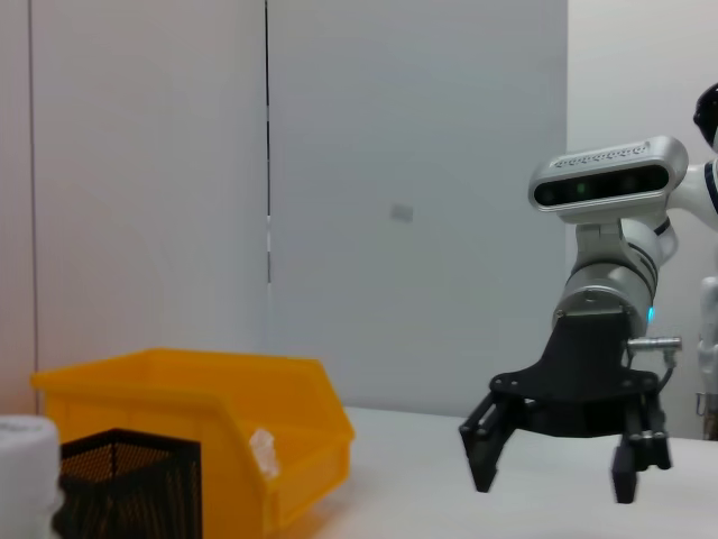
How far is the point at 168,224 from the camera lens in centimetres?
76.0

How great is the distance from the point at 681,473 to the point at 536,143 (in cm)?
40.2

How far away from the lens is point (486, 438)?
0.426 meters

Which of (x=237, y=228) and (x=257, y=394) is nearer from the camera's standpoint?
(x=257, y=394)

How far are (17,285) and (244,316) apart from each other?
1.156 feet

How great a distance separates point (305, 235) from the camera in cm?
93.6

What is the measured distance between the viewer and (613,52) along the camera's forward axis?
7.310ft

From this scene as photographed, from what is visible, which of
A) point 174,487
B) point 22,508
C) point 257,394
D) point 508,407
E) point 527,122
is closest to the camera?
point 22,508

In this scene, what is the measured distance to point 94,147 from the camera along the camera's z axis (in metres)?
0.659

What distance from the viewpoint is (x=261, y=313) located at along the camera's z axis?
943mm

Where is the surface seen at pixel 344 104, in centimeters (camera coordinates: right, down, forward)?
(-0.9, -22.4, 91.4)

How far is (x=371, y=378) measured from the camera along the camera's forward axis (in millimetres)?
905

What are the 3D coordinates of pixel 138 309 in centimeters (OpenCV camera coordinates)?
(-22.2, 3.9, 71.6)

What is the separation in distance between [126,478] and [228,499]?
13.9 cm

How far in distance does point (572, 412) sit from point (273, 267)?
0.602m

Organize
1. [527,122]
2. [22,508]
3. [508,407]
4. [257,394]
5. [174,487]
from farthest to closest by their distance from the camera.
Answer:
[527,122] → [257,394] → [508,407] → [174,487] → [22,508]

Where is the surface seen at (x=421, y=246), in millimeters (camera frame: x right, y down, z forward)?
(90, -33, 880)

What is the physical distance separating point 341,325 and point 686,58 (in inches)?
70.42

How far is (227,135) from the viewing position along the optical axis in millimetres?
863

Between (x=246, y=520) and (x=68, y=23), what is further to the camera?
(x=68, y=23)

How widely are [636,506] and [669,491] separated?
0.180 ft

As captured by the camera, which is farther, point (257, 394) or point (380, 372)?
point (380, 372)

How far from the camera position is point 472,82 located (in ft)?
2.814
